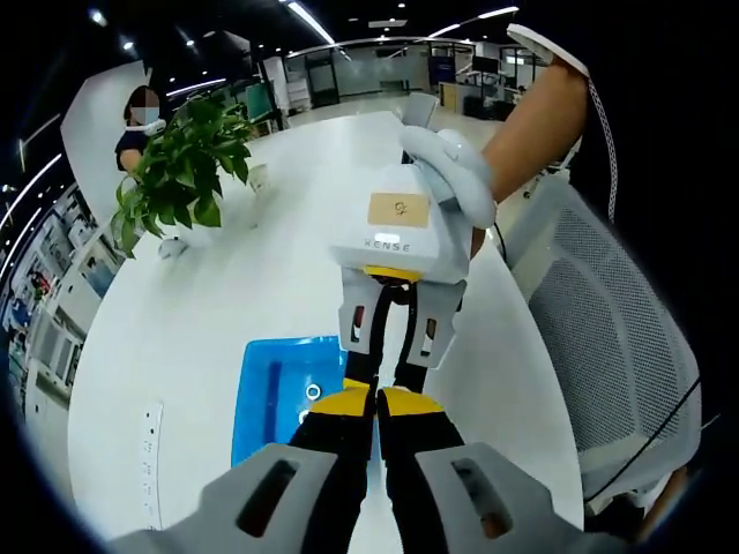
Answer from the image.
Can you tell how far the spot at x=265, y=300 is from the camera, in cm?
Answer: It's about 36.2 centimeters away.
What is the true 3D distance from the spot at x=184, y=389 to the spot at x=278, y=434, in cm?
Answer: 18.6 centimeters or so.
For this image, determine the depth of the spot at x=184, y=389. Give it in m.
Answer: The spot at x=184, y=389 sits about 0.258 meters away.
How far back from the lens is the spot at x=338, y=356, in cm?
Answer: About 26.4 centimeters.
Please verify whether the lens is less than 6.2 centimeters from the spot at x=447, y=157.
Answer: no
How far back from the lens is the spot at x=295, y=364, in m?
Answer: It's 0.280 meters away.
